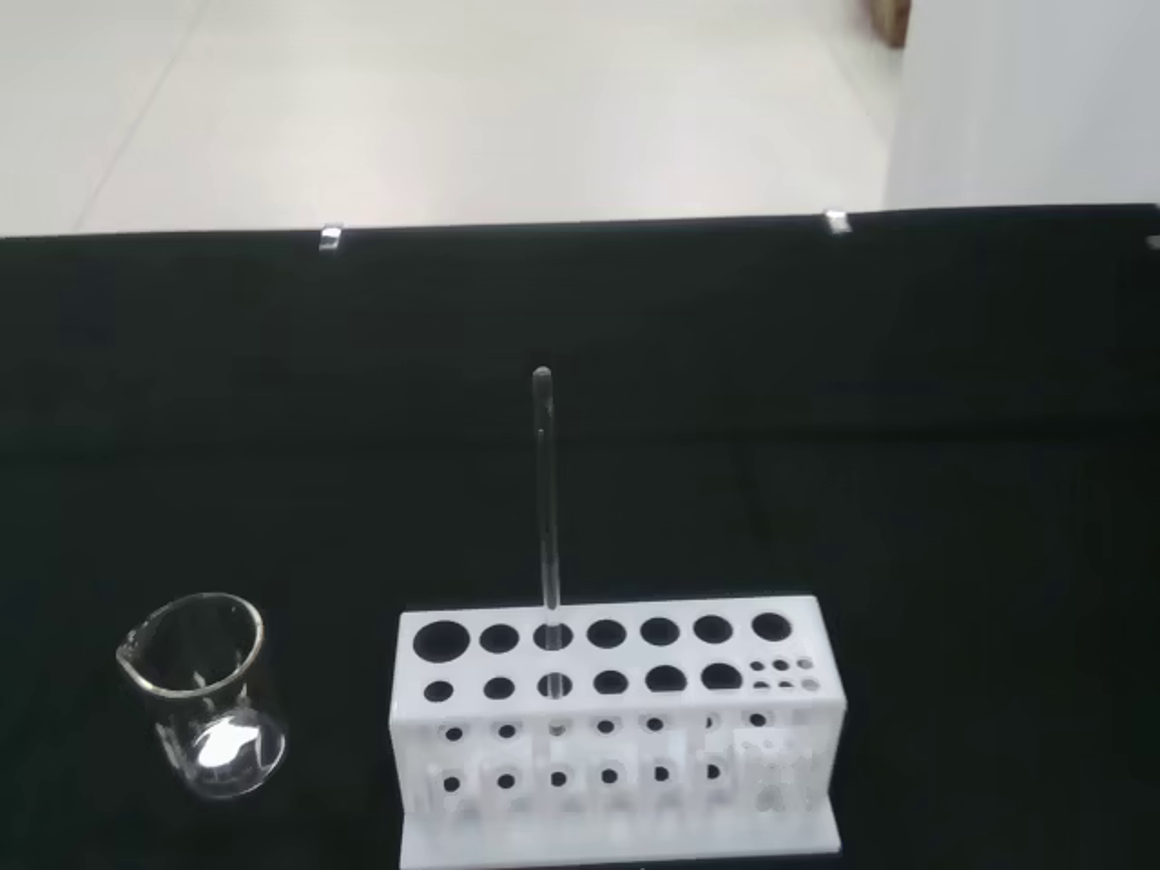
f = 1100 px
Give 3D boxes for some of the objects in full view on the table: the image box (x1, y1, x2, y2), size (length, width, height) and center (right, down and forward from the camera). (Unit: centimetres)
- glass beaker: [116, 593, 286, 799]; [7.1, 6.7, 9.7]; [-19.9, 14.3, 60.4] cm

